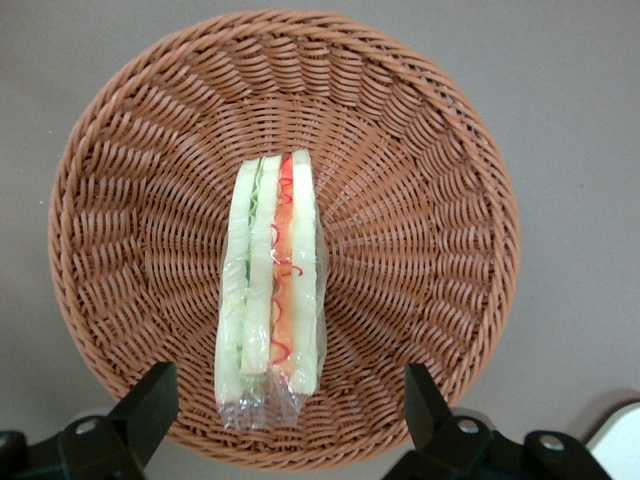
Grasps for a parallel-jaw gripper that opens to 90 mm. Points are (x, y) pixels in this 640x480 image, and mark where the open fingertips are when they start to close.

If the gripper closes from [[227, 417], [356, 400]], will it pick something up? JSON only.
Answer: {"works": false, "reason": "off_balance"}

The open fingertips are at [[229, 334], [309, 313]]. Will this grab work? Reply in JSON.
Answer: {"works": false, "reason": "too_narrow"}

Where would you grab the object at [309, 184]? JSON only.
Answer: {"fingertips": [[191, 350], [350, 295]]}

